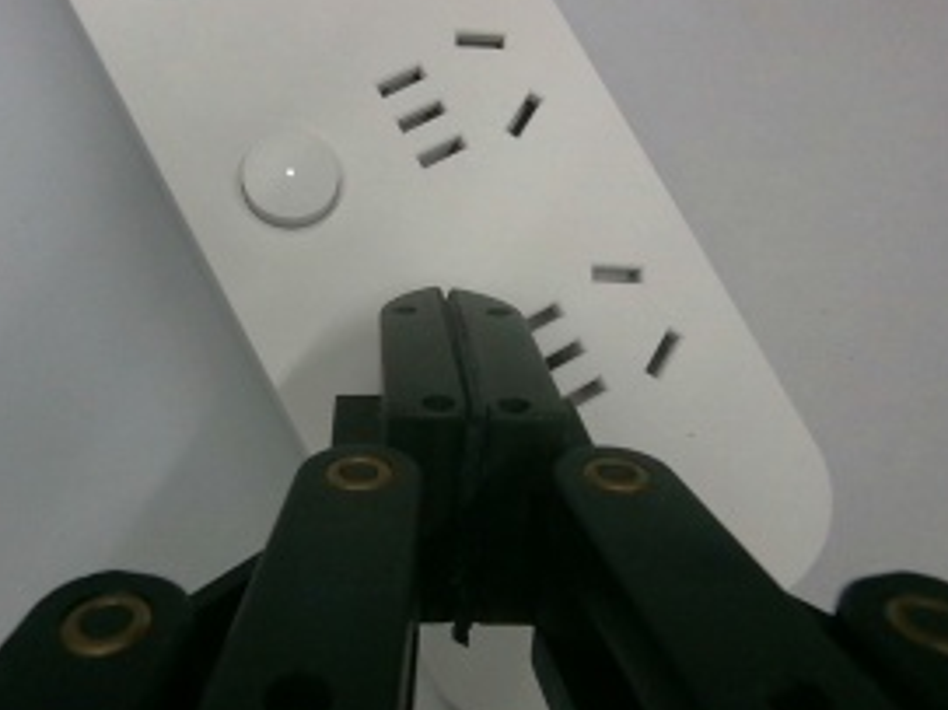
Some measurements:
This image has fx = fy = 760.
Hey, how wide's the round button (meters)?
0.015m
camera to the round button distance pls
(Unit: meters)
0.111m
